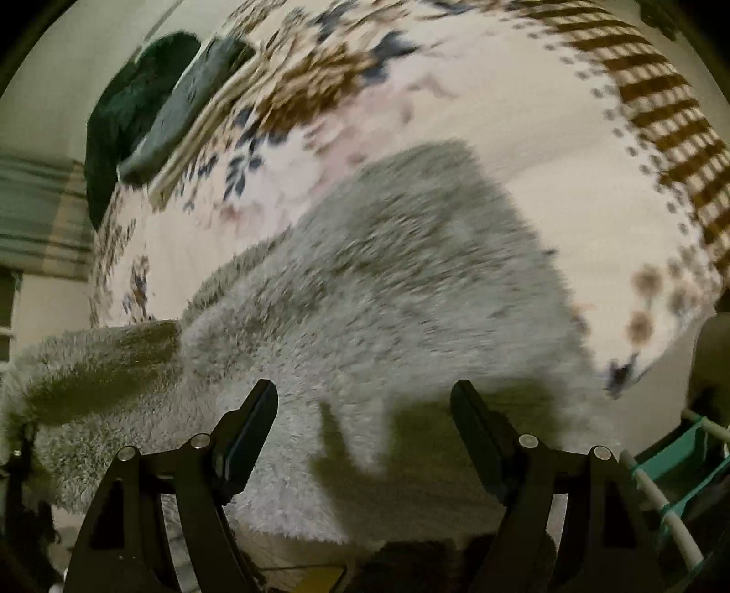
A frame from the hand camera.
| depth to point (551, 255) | 0.17 meters |
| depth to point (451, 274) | 0.16 meters |
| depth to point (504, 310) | 0.15 meters |
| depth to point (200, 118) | 0.31 meters |
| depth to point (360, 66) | 0.21 meters |
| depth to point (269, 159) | 0.26 meters |
